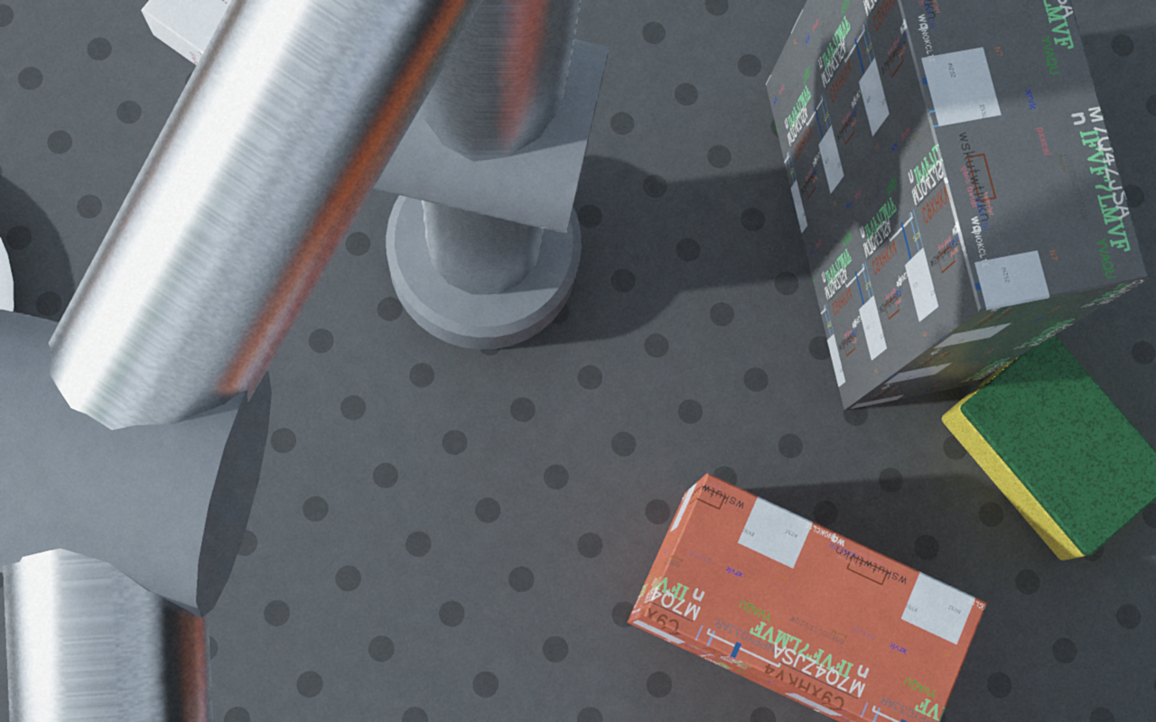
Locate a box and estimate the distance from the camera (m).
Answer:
[948, 185], 0.564 m

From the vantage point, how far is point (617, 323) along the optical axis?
76.0cm

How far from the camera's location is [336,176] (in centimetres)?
38.2

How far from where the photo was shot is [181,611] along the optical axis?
1.360ft

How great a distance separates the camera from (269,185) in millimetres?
377

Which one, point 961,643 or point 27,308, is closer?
point 961,643

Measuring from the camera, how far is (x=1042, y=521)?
735 mm

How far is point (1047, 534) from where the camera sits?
74.2 centimetres

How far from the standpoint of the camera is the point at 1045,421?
0.727m

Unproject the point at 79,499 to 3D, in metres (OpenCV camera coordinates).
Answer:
(-0.122, 0.034, 0.395)

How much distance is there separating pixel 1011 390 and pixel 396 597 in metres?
0.292

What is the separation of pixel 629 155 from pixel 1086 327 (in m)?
0.234

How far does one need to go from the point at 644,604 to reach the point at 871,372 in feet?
0.461

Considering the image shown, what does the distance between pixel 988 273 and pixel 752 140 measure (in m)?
0.243

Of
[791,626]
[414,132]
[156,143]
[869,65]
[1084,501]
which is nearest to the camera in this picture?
[156,143]

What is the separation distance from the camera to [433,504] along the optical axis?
29.05 inches

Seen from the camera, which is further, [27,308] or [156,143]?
[27,308]

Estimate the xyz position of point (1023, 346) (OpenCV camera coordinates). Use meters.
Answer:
(0.184, -0.006, 0.668)
